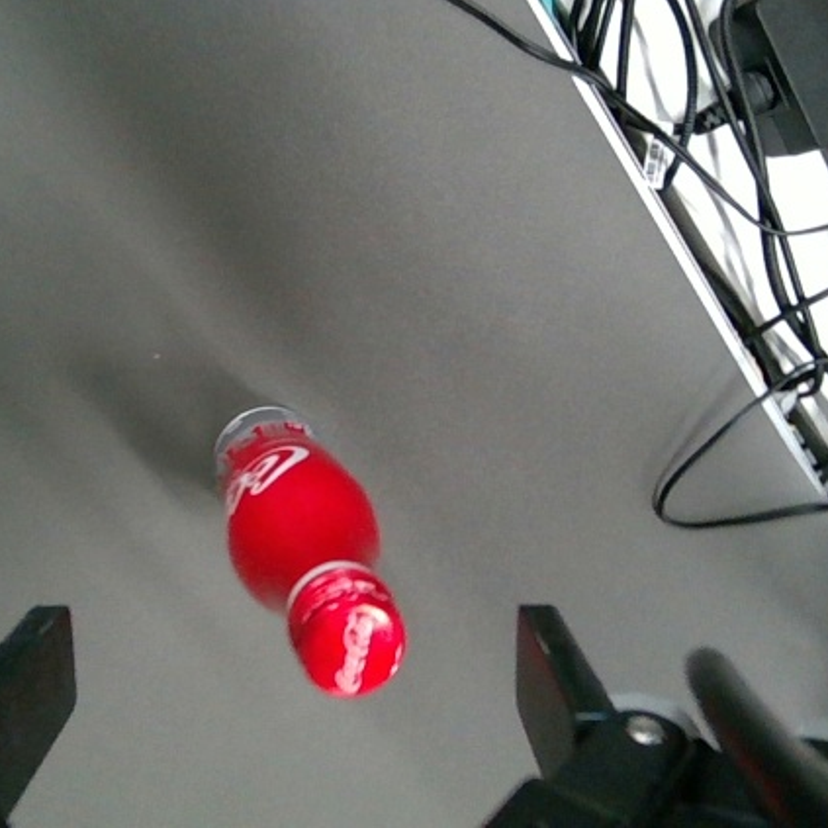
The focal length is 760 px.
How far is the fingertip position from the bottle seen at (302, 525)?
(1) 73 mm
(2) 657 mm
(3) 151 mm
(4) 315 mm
(1) 73 mm

